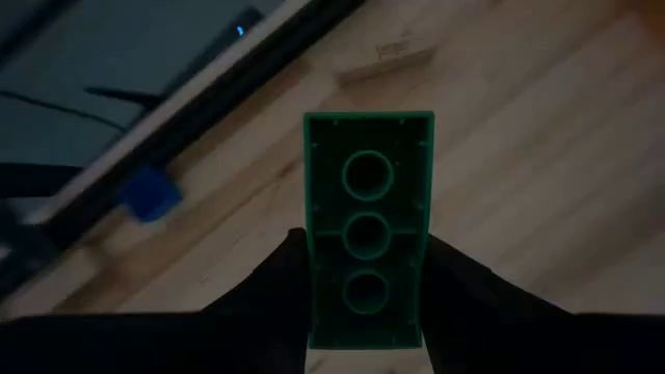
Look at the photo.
Please check if the green brick's width goes beyond 2cm.
Yes
The green brick: how long? Use centimetres.
6cm
